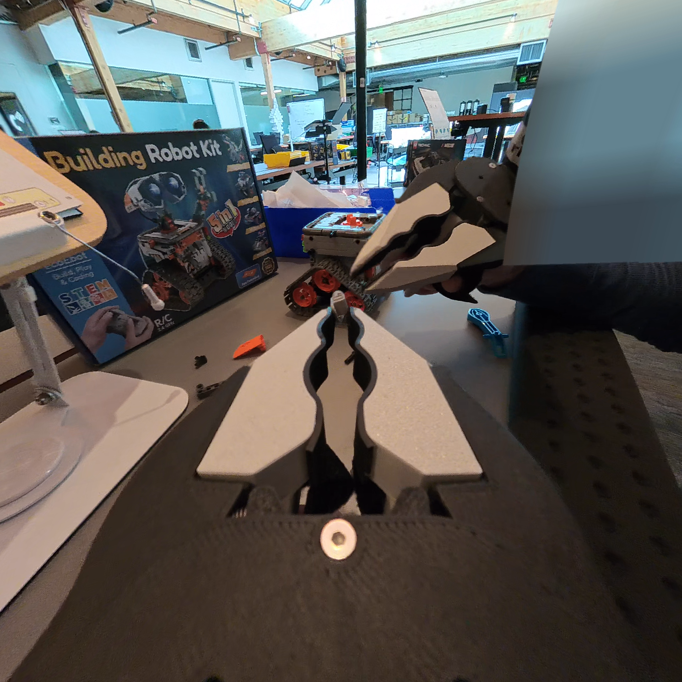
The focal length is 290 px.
Input: What is the depth value of the point at 412,14, in cm? Number only.
Output: 463.9
Input: What is the depth value of the point at 59,515, in cm? Number only.
Output: 20.5
Input: What is the depth value of the point at 314,178, in cm? Number only.
Output: 298.2
Input: What is the depth value of the point at 355,405, in cm? Number only.
Output: 28.3
Input: What is the depth value of the point at 374,9, in cm? Number only.
Output: 465.3
